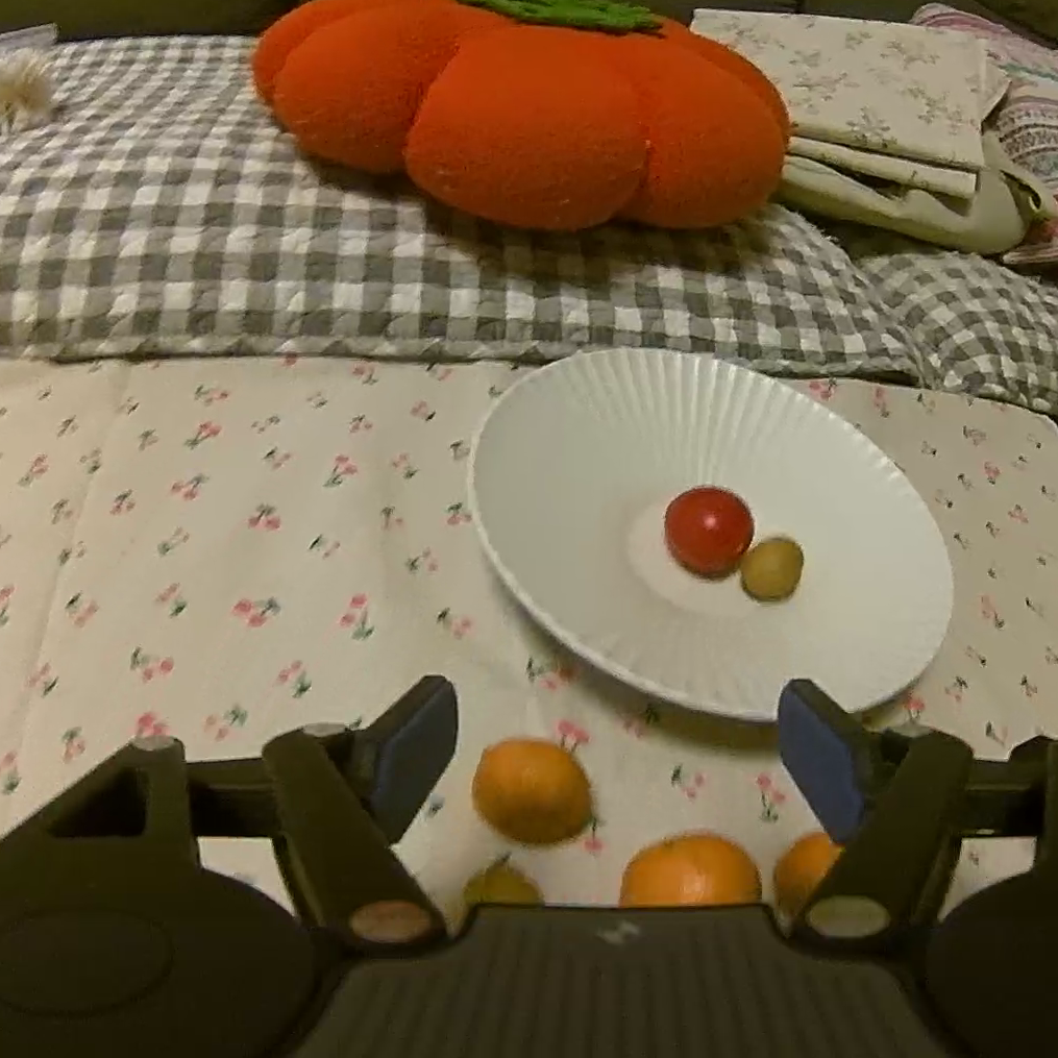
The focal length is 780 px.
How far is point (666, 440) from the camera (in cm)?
37.6
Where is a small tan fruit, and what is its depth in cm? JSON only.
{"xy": [772, 568], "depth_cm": 32.3}
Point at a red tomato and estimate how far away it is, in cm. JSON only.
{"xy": [708, 530], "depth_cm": 32.1}
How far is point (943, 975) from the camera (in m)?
0.05
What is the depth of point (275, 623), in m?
0.27
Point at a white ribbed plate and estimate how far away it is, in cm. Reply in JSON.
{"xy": [588, 477], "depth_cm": 34.3}
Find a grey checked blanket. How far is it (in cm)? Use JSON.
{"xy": [108, 227], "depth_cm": 33.0}
